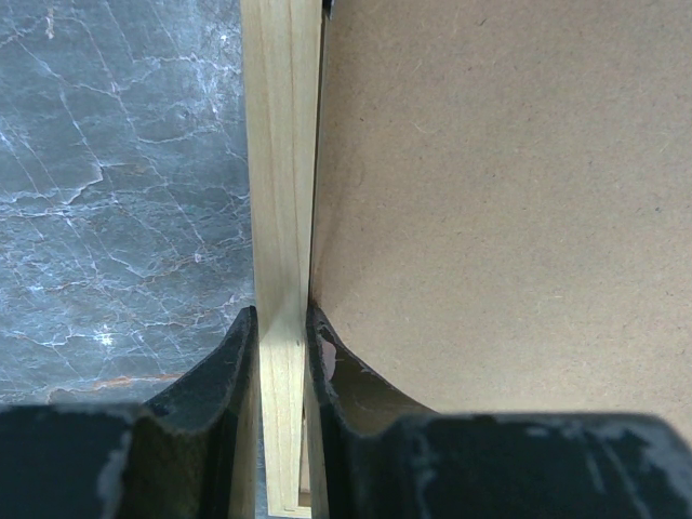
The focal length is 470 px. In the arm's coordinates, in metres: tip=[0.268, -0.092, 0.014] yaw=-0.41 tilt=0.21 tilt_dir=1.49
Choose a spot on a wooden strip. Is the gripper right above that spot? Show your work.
Wooden strip: pixel (290, 32)
Spot straight below the gripper: (283, 319)
Gap right in the image ≈ 0.004 m
Gap up in the image ≈ 0.084 m
Image right, in the arm's axes = (cos(yaw), sin(yaw)) = (cos(-0.41), sin(-0.41)) = (0.917, -0.399)
Image up, in the arm's axes = (-sin(yaw), cos(yaw)) = (0.399, 0.917)
Move = gap right × image right + gap up × image up = 0.004 × (0.917, -0.399) + 0.084 × (0.399, 0.917) = (0.037, 0.075) m
New position = tip + move = (0.268, -0.092) + (0.037, 0.075) = (0.305, -0.017) m
Distance to move = √(0.037² + 0.075²) = 0.084 m
Lined up (within 0.02 m)? 0.084 ≥ 0.02, so no
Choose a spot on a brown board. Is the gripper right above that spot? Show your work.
Brown board: pixel (526, 269)
Spot straight below the gripper: (283, 319)
Gap right in the image ≈ 0.069 m
Gap up in the image ≈ 0.024 m
Image right, in the arm's axes = (cos(yaw), sin(yaw)) = (cos(-0.41), sin(-0.41)) = (0.917, -0.399)
Image up, in the arm's axes = (-sin(yaw), cos(yaw)) = (0.399, 0.917)
Move = gap right × image right + gap up × image up = 0.069 × (0.917, -0.399) + 0.024 × (0.399, 0.917) = (0.073, -0.006) m
New position = tip + move = (0.268, -0.092) + (0.073, -0.006) = (0.341, -0.098) m
Distance to move = √(0.073² + (-0.006)²) = 0.073 m
Lined up (within 0.02 m)? 0.073 ≥ 0.02, so no
